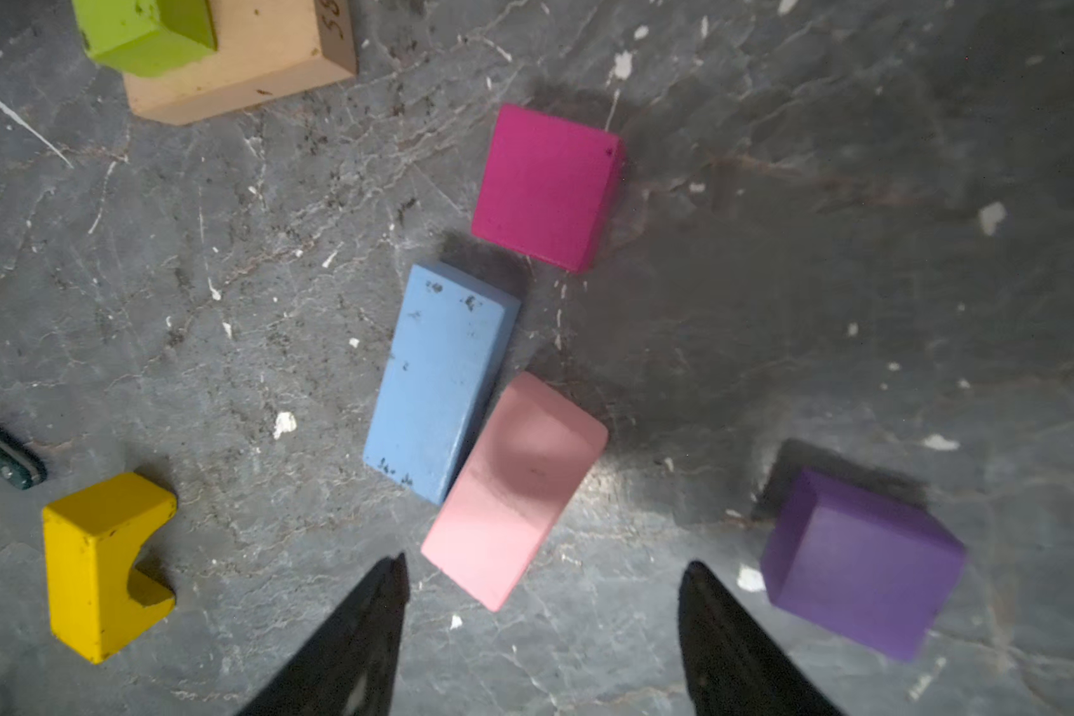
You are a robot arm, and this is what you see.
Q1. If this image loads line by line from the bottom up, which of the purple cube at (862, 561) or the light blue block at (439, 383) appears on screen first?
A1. the purple cube

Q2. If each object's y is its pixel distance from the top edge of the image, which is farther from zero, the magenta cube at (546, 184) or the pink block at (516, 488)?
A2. the pink block

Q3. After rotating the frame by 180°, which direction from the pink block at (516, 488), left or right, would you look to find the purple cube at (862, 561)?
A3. left

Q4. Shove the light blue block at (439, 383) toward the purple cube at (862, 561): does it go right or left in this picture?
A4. right

